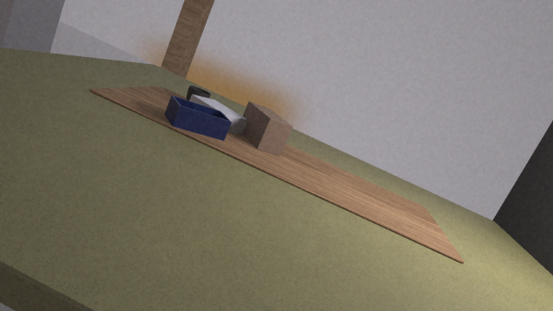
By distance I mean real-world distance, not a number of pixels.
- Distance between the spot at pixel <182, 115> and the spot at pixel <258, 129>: 16.8cm
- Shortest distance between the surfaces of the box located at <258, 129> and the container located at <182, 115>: 7.4cm
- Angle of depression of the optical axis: 13°
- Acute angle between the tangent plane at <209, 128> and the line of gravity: 0°
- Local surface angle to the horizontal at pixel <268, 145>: 90°
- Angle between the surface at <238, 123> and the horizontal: 90°
